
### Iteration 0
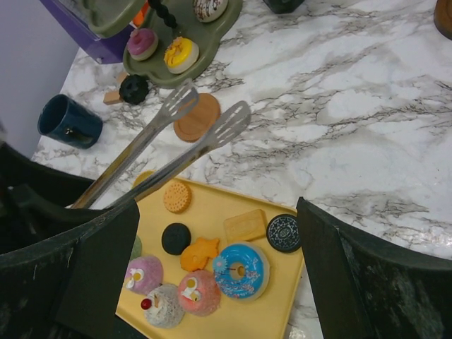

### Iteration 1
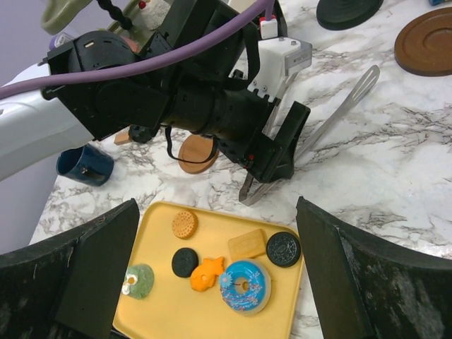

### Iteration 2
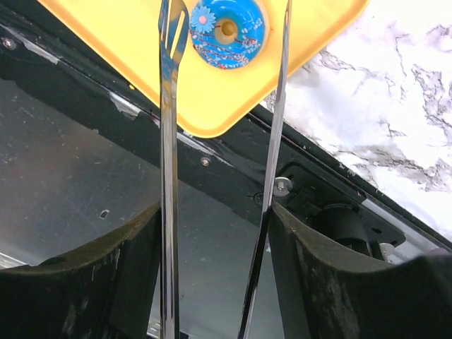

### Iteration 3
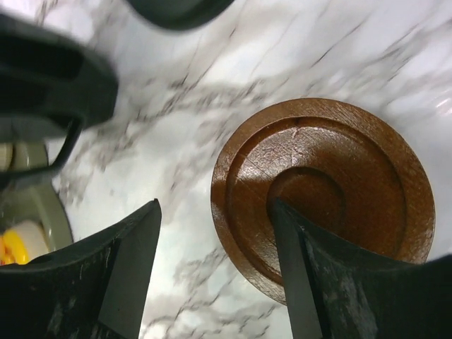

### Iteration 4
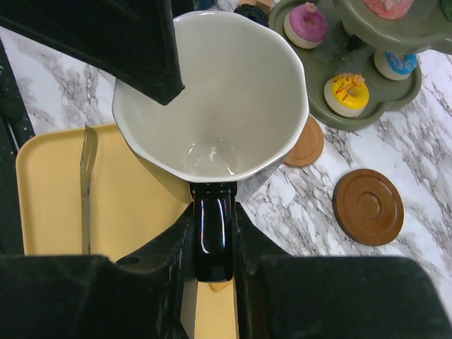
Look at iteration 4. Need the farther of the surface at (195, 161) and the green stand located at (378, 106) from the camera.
The green stand located at (378, 106)
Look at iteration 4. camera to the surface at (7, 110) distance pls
About 32.9 cm
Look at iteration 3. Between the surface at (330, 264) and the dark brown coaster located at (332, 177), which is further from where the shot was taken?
The dark brown coaster located at (332, 177)
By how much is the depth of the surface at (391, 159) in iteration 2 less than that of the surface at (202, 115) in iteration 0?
15.0 cm
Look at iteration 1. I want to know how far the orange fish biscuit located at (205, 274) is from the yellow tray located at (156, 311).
About 11.5 cm
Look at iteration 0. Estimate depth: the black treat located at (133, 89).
About 53.3 cm
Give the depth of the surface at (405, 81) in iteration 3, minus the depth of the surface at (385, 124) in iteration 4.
-33.2 cm
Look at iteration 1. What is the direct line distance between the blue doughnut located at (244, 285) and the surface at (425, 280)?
About 33.9 cm
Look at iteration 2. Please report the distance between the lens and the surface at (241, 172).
About 34.6 cm
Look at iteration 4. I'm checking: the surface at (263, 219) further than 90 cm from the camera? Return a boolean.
False
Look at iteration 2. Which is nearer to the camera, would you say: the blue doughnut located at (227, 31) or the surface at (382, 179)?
The blue doughnut located at (227, 31)
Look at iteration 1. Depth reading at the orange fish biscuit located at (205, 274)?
About 40.4 cm
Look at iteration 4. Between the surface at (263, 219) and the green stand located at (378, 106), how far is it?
About 26.9 cm
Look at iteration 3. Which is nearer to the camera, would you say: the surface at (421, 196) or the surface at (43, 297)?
The surface at (43, 297)
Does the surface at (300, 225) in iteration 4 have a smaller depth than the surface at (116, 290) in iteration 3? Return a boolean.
False
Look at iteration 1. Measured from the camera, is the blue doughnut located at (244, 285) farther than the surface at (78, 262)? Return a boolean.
True
